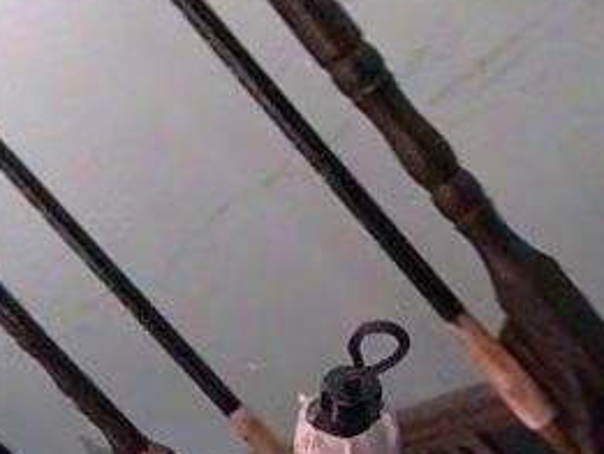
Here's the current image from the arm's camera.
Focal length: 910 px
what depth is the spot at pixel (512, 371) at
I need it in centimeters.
24.2 centimeters

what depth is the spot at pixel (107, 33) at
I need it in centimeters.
51.9 centimeters

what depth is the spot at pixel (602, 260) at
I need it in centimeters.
43.2 centimeters

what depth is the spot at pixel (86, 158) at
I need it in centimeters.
60.6 centimeters

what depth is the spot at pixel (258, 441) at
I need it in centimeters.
33.3 centimeters

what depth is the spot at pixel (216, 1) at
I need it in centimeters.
46.4 centimeters

